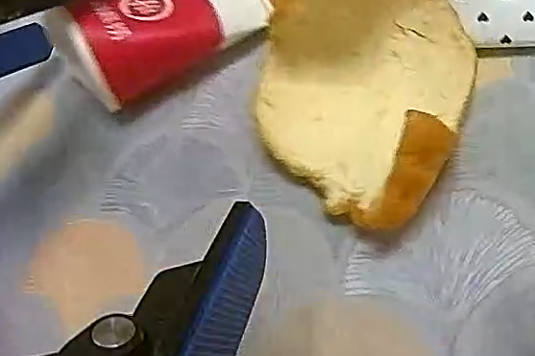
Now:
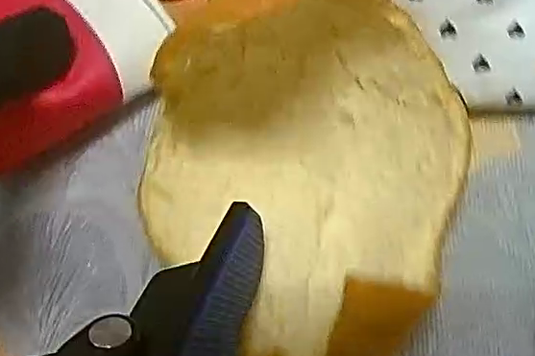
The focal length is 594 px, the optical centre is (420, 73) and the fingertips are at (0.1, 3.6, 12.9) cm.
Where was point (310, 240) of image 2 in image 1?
[371, 131]
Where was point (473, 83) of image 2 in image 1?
[478, 31]
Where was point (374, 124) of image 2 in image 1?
[413, 56]
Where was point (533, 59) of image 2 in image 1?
[518, 14]
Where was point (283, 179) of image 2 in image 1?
[351, 96]
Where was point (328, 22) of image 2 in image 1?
out of view
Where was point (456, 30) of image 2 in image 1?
out of view
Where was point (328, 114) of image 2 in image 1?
[382, 51]
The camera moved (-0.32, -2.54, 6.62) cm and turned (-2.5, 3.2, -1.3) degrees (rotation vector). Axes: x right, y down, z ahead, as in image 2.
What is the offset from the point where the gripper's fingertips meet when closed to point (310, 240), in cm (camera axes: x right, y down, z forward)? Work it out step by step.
Same point in image 1: (371, 131)
Lens distortion: small
Without the rotation = (371, 131) rotated by (2.5, -3.2, 1.3) degrees = (337, 104)
Disparity in y = 104 - 240 = -136 px
Pixels from centre = 104 - 73 = 31 px
Depth = (focal length · move down - pixels from centre · move ahead) / disparity = (594 · (-2.54) - 31 · 6.62) / (-136) = (-1508.76 - 205.22) / (-136) = -1713.98 / (-136) = 12.6 cm
Right of the camera ≈ -2.4 cm
Down from the camera ≈ 3.7 cm
Offset = (right, down, depth) - fingertips = (-2.4, 3.7, 12.6) - (0.1, 3.6, 12.9) = (-2.5, 0.1, -0.3) cm
Would closing now pinch that exact spot? maybe
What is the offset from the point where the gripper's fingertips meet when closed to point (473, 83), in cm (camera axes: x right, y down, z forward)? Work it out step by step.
Same point in image 1: (478, 31)
Lens distortion: small
Without the rotation = (478, 31) rotated by (2.5, -3.2, 1.3) degrees = (446, 6)
Disparity in y = 6 - 83 = -77 px
Pixels from centre = 6 - 73 = -67 px
Depth = (focal length · move down - pixels from centre · move ahead) / disparity = (594 · (-2.54) - (-67) · 6.62) / (-77) = (-1508.76 - (-443.54)) / (-77) = -1065.22 / (-77) = 13.8 cm
Right of the camera = (x - centre x) · depth / focal length = (473 - 420) · 13.8 / 594 = 1.2 cm
Down from the camera = (y - centre y) · depth / focal length = (83 - 73) · 13.8 / 594 = 0.2 cm
Offset = (right, down, depth) - fingertips = (1.2, 0.2, 13.8) - (0.1, 3.6, 12.9) = (1.1, -3.4, 0.9) cm
Would closing now pinch that exact spot? no
